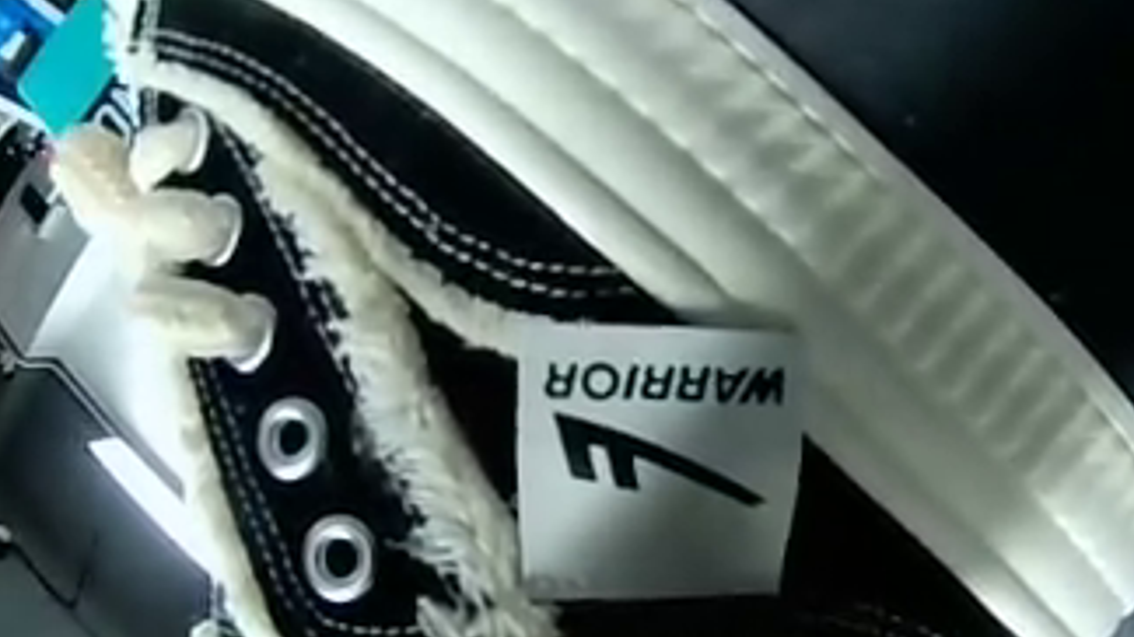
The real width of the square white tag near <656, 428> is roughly 3.6 cm.
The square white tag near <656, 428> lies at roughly 9.1 cm from the camera.
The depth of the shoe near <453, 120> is 8.7 cm.
